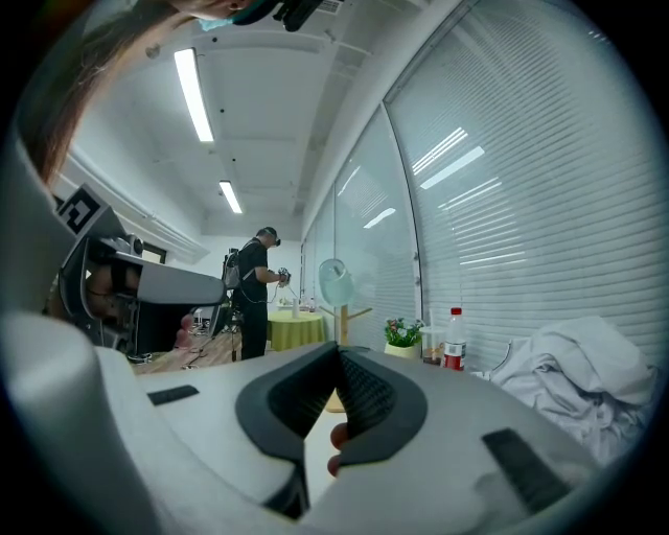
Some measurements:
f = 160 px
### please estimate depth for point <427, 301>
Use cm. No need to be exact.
Around 59 cm

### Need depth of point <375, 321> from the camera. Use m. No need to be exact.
Around 0.91 m

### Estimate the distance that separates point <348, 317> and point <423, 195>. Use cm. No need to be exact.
Around 61 cm

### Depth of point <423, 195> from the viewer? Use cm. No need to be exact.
Around 62 cm

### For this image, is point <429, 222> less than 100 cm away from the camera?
Yes

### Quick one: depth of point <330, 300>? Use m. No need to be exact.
Around 0.34 m

